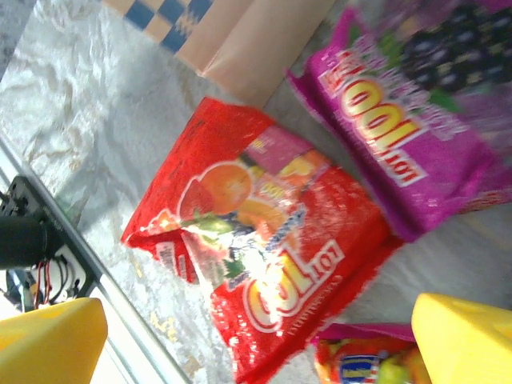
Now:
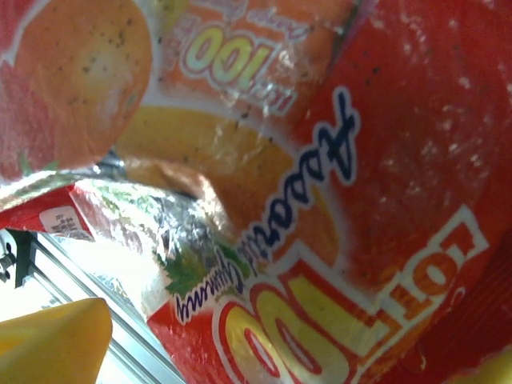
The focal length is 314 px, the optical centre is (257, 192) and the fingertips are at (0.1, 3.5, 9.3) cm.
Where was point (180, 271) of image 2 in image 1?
[233, 268]
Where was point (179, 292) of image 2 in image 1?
[231, 277]
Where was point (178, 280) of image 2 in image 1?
[231, 272]
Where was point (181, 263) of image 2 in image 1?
[235, 264]
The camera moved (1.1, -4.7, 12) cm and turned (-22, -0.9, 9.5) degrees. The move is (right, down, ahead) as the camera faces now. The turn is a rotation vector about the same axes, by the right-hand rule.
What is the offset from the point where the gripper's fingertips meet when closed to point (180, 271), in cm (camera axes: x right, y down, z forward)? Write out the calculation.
Same point in image 1: (233, 268)
Lens distortion: small
With the camera's turn undone = (233, 268) rotated by (22, 0.9, -9.5) degrees = (241, 149)
Parallax in y = 149 - 271 = -122 px
Pixels from centre = 149 - 192 = -43 px
Depth = (focal length * move down - pixels from centre * move ahead) / parallax = (314 * (-4.7) - (-43) * 12) / (-122) = (-1475.8 - (-516)) / (-122) = -959.8 / (-122) = 7.9 cm
Right of the camera = (x - centre x) * depth / focal length = (180 - 257) * 7.9 / 314 = -1.9 cm
Down from the camera = (y - centre y) * depth / focal length = (271 - 192) * 7.9 / 314 = 2.0 cm
From the fingertips = (right, down, depth) - fingertips = (-1.9, 2.0, 7.9) - (0.1, 3.5, 9.3) = (-2.0, -1.5, -1.4) cm
Between the fingers? no
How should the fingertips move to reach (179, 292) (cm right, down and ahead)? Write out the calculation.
Same point in image 1: (231, 277)
Lens distortion: small
With the camera's turn undone = (231, 277) rotated by (22, 0.9, -9.5) degrees = (241, 157)
Parallax in y = 157 - 292 = -135 px
Pixels from centre = 157 - 192 = -35 px
Depth = (focal length * move down - pixels from centre * move ahead) / parallax = (314 * (-4.7) - (-35) * 12) / (-135) = (-1475.8 - (-420)) / (-135) = -1055.8 / (-135) = 7.8 cm
Right of the camera = (x - centre x) * depth / focal length = (179 - 257) * 7.8 / 314 = -1.9 cm
Down from the camera = (y - centre y) * depth / focal length = (292 - 192) * 7.8 / 314 = 2.5 cm
From the fingertips = (right, down, depth) - fingertips = (-1.9, 2.5, 7.8) - (0.1, 3.5, 9.3) = (-2.0, -1.0, -1.5) cm
Between the fingers? maybe
